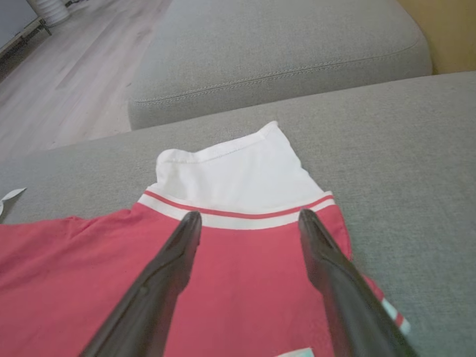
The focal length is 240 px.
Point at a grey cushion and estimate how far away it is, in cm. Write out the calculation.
Position in the image: (240, 53)
Edges: (138, 67), (409, 17)
Size in the image = sqrt((409 - 138)**2 + (67 - 17)**2) = 276 px
True size ~ 50.3 cm
Depth = focal length * true size / size in the image = 240 * 50.3 / 276 = 43.7 cm
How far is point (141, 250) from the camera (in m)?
0.191
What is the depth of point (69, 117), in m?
1.188
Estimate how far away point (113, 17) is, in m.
2.046
